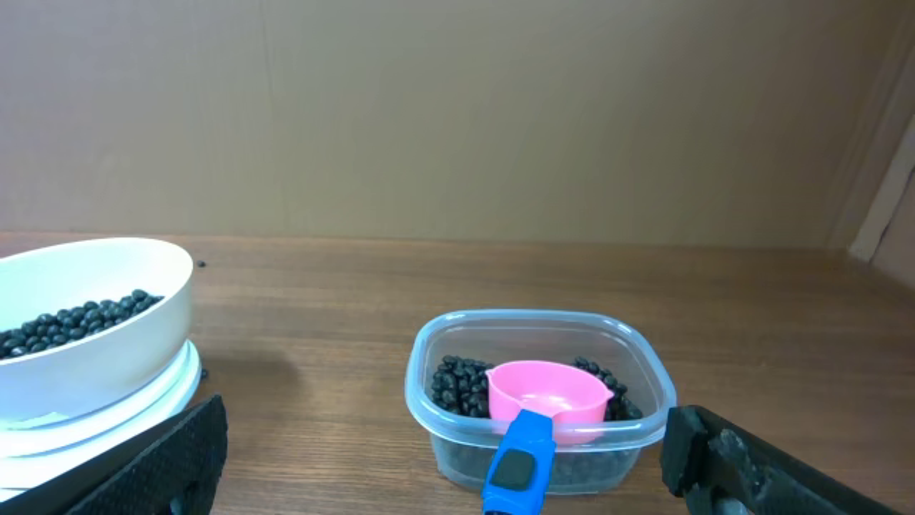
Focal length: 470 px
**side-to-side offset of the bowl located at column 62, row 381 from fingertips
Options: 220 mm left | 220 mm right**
220 mm left

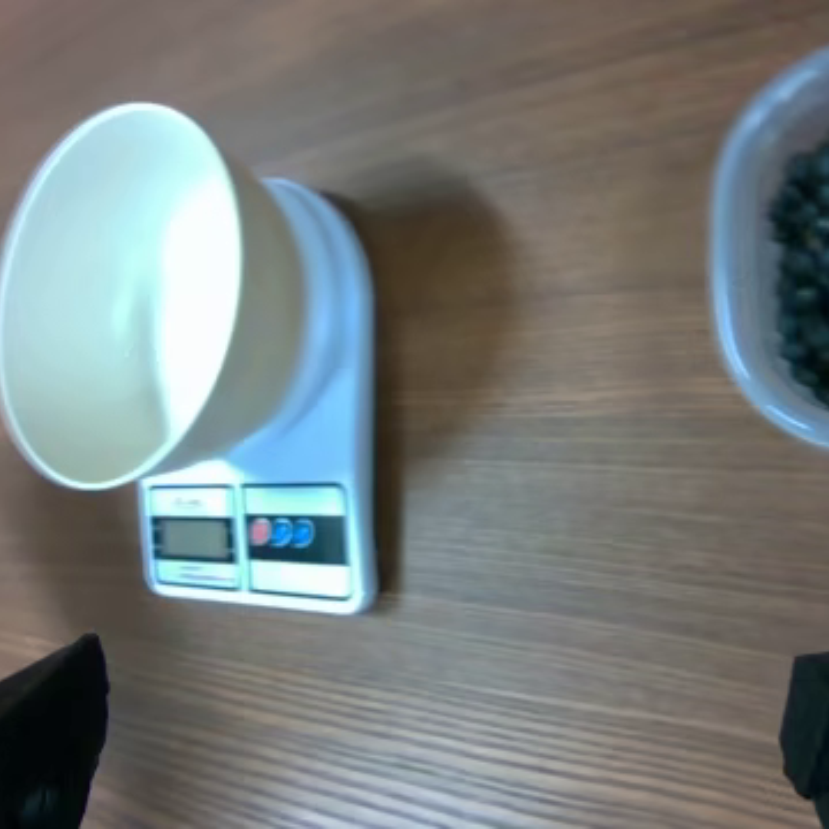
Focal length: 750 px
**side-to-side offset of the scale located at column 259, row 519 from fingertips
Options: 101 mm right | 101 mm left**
101 mm left

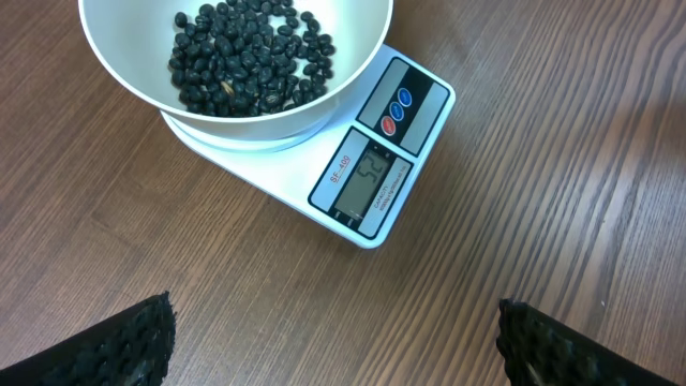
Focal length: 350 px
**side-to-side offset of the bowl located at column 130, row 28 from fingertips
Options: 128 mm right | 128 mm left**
128 mm left

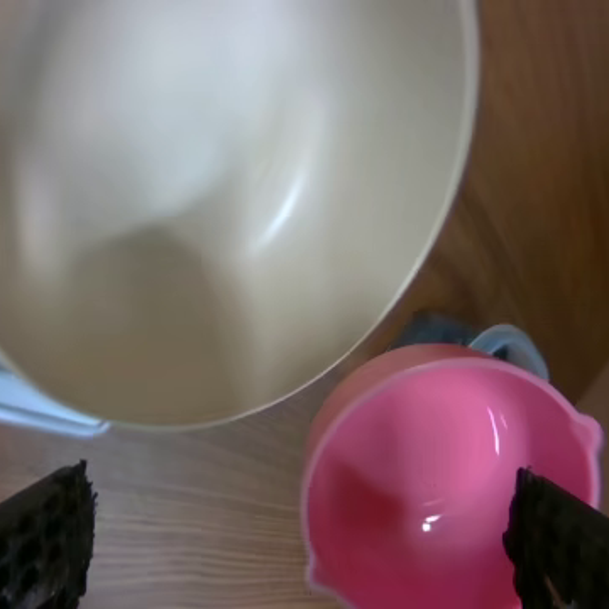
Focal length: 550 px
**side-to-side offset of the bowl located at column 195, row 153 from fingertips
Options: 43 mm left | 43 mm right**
43 mm left

